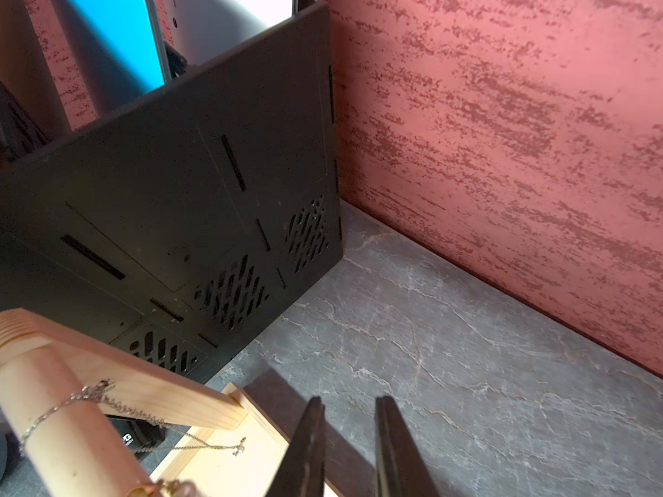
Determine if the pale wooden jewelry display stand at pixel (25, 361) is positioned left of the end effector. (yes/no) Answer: yes
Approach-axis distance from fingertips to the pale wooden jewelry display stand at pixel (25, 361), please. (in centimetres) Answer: 1.0
